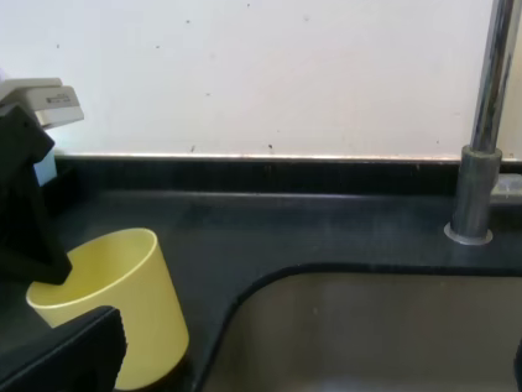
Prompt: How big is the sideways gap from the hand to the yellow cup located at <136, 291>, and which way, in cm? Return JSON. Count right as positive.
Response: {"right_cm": -10.4}

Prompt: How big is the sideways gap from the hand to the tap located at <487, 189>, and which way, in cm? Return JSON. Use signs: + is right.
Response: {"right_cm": 15.4}

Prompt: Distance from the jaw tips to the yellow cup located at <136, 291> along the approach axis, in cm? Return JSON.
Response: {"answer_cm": 10.1}

